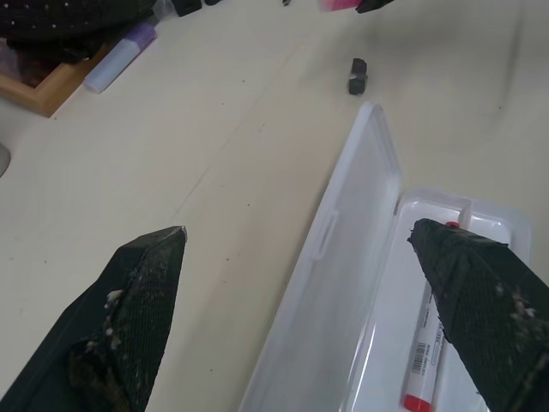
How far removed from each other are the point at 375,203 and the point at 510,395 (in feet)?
0.559

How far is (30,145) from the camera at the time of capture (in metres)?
0.385

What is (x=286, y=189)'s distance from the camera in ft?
0.963

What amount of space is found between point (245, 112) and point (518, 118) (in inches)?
9.68

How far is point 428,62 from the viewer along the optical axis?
0.333 metres

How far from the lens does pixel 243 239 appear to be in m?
0.277

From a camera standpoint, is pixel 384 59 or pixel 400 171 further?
pixel 384 59

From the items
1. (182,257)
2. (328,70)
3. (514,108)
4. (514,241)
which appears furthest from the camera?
(328,70)

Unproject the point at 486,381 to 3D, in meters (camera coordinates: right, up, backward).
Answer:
(0.044, -0.036, -0.069)

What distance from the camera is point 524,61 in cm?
31.4

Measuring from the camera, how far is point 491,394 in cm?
6.7

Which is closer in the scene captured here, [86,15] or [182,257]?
[182,257]

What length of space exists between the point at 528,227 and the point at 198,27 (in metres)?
0.426

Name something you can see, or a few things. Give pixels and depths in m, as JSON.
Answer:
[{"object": "red marker", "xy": [428, 344], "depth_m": 0.202}]

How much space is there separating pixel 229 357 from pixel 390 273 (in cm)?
12.6

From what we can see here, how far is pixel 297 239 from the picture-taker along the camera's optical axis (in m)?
0.268

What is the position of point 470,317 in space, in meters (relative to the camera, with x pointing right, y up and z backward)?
(0.043, -0.024, -0.074)

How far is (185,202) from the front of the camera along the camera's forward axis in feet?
1.004
